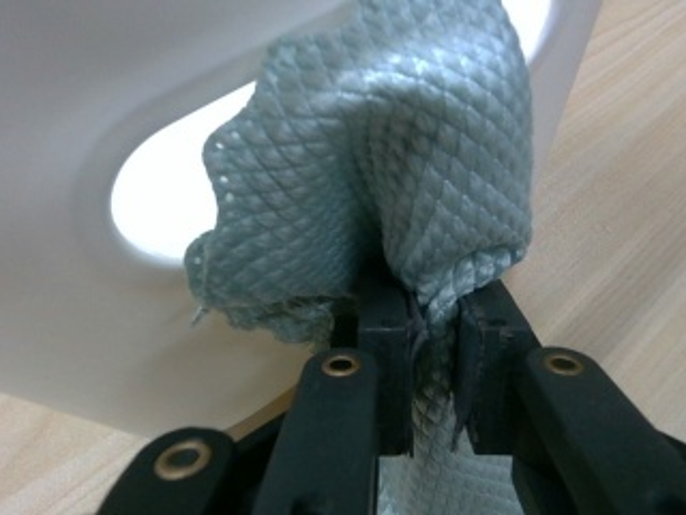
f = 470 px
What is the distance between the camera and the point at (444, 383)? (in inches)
3.5 in
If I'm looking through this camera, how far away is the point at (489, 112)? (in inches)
2.9 in
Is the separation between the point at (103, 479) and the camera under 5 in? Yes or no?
no
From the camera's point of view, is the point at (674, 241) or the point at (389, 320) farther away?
the point at (674, 241)
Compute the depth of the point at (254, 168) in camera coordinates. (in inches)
3.1 in
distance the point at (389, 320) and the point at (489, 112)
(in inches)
1.5 in
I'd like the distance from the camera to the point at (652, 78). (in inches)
8.4 in
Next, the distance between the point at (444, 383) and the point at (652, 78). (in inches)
8.4 in
